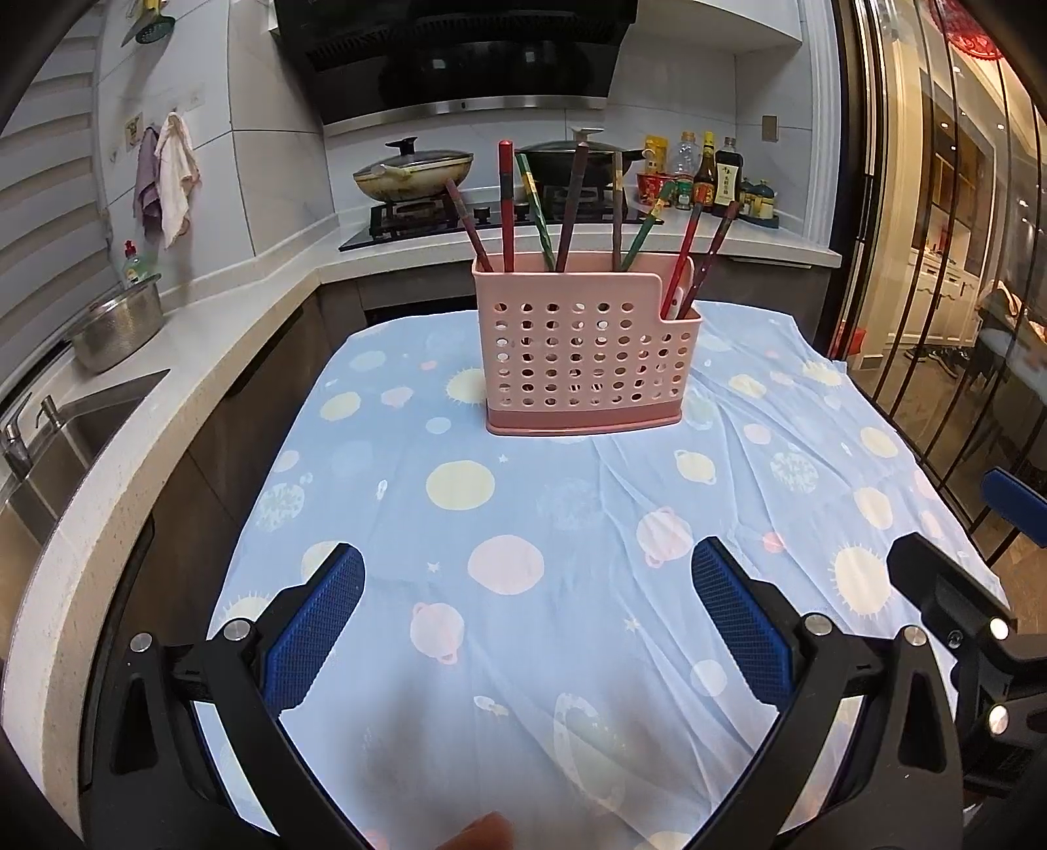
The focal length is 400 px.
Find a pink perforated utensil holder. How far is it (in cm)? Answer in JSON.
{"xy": [580, 349], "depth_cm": 30.5}
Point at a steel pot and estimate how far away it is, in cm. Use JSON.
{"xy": [412, 175], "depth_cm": 77.8}
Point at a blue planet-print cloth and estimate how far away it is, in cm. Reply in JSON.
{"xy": [529, 659], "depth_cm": 20.1}
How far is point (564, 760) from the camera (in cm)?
15.2
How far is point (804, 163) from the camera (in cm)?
78.0
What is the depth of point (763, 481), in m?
0.29
